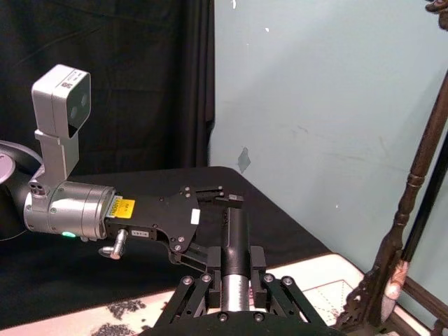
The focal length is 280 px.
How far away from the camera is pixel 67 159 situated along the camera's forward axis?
249 mm

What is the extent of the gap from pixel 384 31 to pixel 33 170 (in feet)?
1.60

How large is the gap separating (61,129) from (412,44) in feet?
1.35

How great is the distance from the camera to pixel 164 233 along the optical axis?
0.987ft

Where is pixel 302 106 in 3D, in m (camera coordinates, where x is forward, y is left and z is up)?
(0.540, -0.158, 0.121)

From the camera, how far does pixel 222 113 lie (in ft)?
2.95

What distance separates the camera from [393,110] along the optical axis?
37.3cm

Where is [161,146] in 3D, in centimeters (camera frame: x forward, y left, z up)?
(99.8, 22.0, 8.0)

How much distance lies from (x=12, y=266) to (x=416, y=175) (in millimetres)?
516

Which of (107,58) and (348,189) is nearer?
(348,189)

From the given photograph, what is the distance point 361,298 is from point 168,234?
22.1 centimetres

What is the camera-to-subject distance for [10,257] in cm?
41.0

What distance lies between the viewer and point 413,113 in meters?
0.35

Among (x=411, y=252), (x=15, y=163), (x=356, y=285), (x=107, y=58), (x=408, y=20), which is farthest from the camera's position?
(x=107, y=58)

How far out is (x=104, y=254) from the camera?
28.8 centimetres

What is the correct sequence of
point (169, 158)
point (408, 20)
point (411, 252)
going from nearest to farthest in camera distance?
point (411, 252) → point (408, 20) → point (169, 158)

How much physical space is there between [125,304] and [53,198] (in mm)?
166

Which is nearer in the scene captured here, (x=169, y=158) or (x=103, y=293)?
(x=103, y=293)

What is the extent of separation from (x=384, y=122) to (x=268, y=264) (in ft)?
0.89

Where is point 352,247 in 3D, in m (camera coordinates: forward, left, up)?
(0.440, -0.209, -0.129)

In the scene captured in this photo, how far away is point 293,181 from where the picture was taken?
0.58 m

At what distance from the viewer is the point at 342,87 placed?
0.45 m
